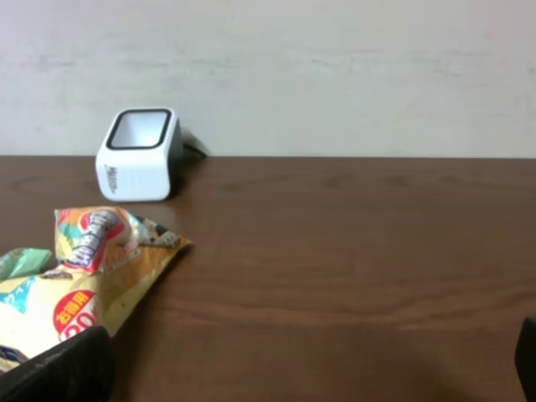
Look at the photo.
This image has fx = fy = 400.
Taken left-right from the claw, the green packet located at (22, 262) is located 25 centimetres to the left.
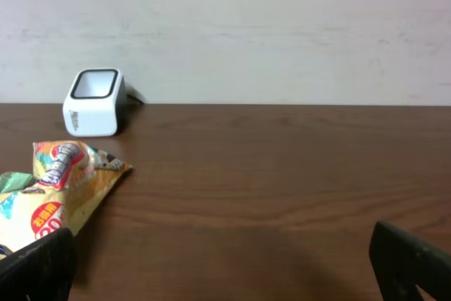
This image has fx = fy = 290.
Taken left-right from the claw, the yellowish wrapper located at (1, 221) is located 17 centimetres to the left.
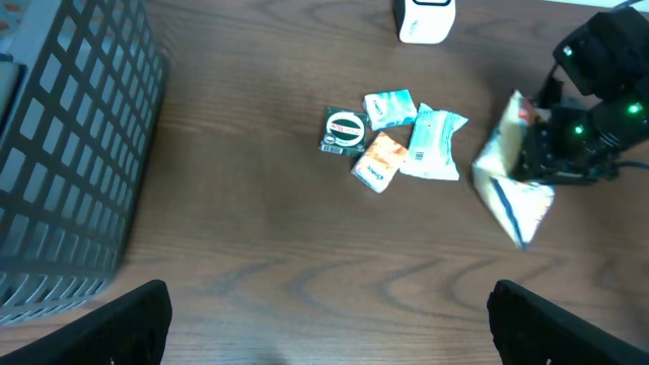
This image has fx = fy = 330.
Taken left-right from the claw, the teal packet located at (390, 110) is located 10 centimetres to the right.
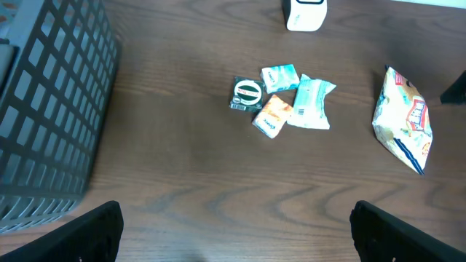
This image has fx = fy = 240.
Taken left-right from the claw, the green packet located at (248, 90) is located 3 centimetres to the right.
